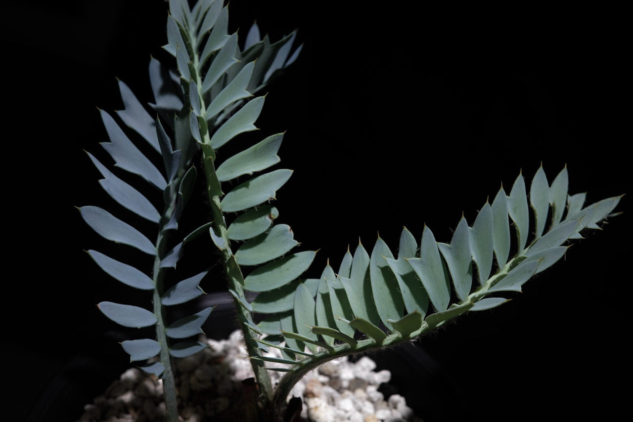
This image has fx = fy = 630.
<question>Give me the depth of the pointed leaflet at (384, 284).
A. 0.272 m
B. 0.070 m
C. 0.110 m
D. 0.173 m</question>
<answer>A</answer>
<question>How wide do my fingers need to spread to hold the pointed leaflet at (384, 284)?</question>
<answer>0.011 m</answer>
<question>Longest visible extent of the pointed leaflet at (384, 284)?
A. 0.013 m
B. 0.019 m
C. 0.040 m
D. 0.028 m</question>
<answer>C</answer>
